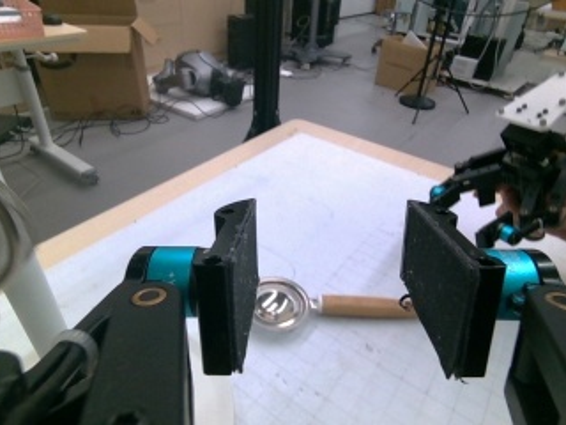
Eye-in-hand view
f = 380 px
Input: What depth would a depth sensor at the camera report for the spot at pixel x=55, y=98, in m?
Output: 2.16 m
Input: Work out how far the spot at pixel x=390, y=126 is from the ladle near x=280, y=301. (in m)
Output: 2.24 m
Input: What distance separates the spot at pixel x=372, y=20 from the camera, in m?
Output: 5.27 m
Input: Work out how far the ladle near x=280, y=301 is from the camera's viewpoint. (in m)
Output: 0.40 m
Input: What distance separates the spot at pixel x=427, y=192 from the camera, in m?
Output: 0.63 m
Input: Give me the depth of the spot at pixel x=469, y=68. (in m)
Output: 3.14 m
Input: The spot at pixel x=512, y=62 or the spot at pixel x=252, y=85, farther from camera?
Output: the spot at pixel x=512, y=62
